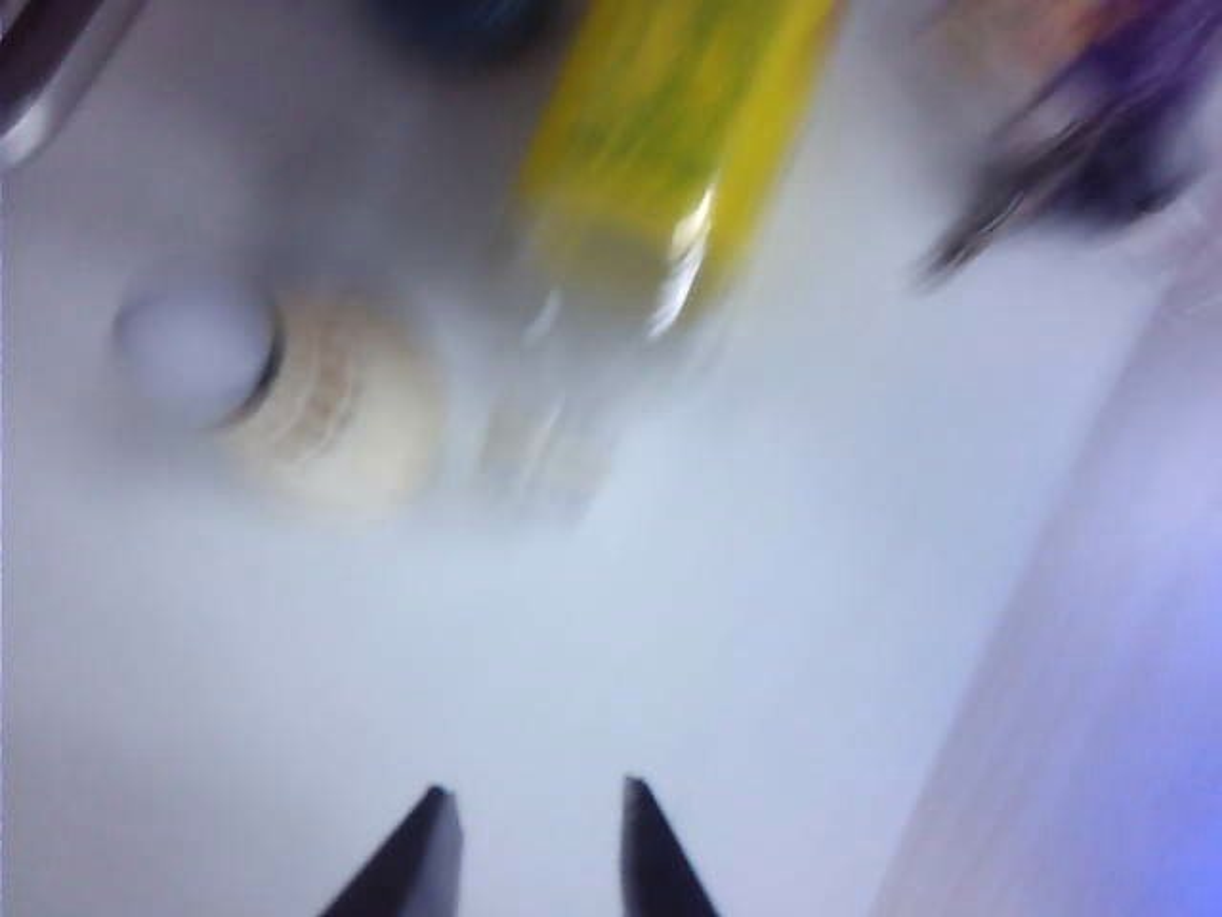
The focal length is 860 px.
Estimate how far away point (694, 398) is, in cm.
23.7
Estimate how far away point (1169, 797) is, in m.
0.27
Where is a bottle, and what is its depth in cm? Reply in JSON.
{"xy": [316, 390], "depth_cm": 19.3}
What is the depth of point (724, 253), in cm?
19.0
